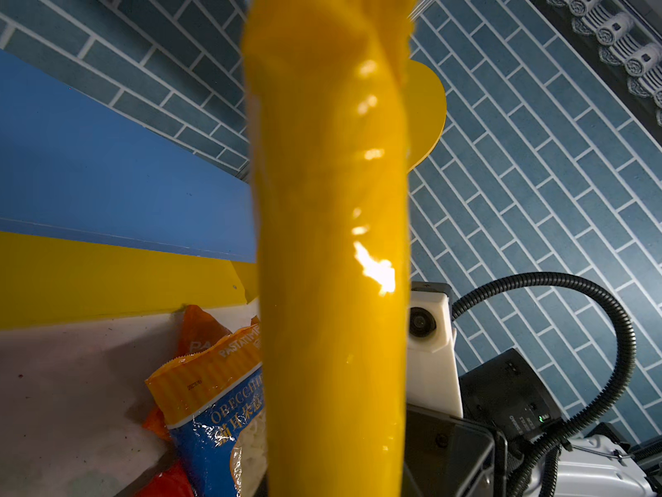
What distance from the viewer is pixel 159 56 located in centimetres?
45.3

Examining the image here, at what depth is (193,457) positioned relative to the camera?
10.66 inches

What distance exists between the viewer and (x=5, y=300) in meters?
0.269

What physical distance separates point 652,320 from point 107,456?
0.911 m

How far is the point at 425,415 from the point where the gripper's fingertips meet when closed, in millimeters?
101

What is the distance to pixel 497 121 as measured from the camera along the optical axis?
0.634 metres

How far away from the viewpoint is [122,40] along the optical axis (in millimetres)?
410

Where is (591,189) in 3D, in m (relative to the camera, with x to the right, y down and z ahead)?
(0.536, -0.111, 0.577)

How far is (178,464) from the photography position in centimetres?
28.7

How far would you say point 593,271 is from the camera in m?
0.572

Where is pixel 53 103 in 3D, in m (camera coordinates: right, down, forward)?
(-0.275, -0.133, 0.291)

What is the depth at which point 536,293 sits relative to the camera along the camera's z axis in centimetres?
60.2

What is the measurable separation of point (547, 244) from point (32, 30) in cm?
88.3

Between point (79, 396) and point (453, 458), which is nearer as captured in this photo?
point (453, 458)

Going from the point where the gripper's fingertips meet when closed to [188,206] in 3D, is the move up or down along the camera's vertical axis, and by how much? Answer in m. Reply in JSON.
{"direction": "up", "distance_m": 0.109}

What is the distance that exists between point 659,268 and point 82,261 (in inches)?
38.51

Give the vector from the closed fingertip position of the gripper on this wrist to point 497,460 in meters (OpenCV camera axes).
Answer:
(0.098, 0.058, 0.063)

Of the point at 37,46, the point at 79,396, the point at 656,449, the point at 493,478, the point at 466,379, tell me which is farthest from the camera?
the point at 656,449

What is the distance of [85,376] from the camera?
28.8 centimetres

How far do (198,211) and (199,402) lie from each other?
0.225m

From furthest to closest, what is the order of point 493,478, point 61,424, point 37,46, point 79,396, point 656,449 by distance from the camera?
point 656,449, point 37,46, point 79,396, point 61,424, point 493,478

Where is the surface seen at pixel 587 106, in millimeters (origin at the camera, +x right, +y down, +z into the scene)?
(520, -267, 585)

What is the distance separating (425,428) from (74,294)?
1.288 ft

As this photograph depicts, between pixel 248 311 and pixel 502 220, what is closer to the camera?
pixel 248 311

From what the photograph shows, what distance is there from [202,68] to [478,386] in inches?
23.49

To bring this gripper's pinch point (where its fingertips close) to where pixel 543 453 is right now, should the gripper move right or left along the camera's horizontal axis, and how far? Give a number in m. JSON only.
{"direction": "right", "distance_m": 0.151}

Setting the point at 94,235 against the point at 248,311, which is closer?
the point at 94,235
